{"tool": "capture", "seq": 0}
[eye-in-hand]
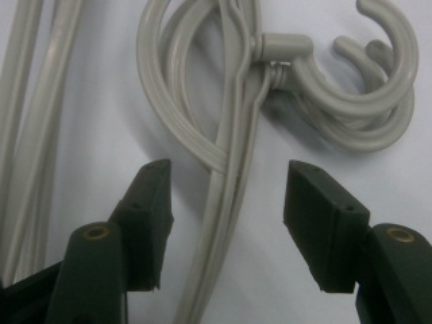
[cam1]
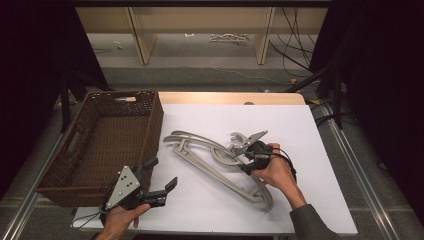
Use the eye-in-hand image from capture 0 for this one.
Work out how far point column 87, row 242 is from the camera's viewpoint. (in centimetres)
6.1
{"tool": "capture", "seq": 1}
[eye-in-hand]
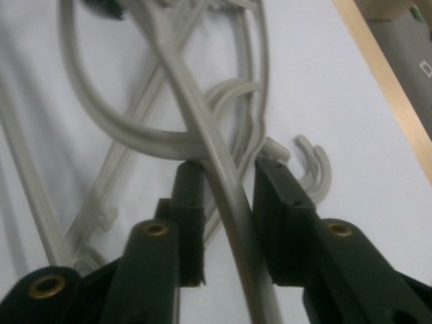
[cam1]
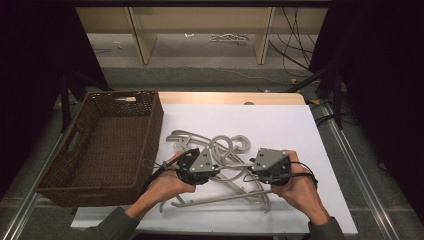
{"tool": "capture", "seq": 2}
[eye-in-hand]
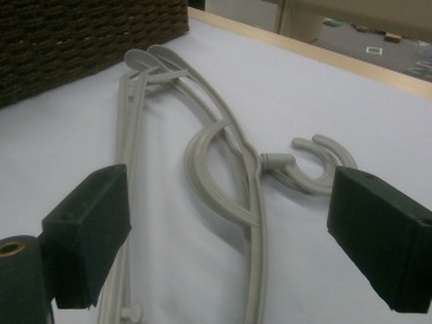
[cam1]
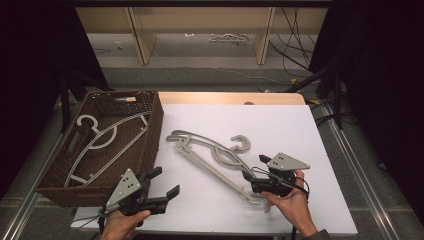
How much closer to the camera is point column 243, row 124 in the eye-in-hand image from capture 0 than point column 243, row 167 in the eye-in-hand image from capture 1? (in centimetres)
10.9
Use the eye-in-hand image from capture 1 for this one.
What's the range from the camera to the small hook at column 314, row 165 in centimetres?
29.3
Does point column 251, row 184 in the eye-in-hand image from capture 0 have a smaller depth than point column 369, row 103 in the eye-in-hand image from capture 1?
yes
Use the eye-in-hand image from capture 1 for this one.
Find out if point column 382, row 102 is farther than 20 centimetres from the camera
yes
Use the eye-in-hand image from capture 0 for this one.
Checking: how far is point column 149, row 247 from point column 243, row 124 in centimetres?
8.8
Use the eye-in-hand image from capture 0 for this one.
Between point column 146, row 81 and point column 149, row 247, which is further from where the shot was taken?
point column 146, row 81
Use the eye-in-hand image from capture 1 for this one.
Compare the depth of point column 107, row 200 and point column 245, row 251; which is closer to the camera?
point column 245, row 251
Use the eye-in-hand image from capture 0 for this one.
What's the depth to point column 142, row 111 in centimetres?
15.7
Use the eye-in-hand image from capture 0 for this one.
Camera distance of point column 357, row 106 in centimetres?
14.4
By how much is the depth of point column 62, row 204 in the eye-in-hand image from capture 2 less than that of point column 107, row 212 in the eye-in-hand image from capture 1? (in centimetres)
12.9
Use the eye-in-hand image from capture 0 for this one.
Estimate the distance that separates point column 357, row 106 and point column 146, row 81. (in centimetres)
10.1
